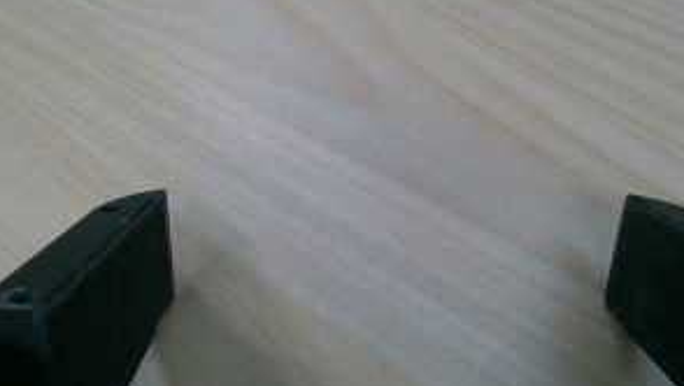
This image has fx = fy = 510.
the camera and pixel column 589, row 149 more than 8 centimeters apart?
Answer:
Yes
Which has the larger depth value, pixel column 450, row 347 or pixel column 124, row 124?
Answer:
Pixel column 124, row 124
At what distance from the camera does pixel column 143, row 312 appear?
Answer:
7.7 centimeters
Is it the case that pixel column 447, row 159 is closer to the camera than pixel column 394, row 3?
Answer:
Yes
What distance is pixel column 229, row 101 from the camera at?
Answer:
12.3 centimeters
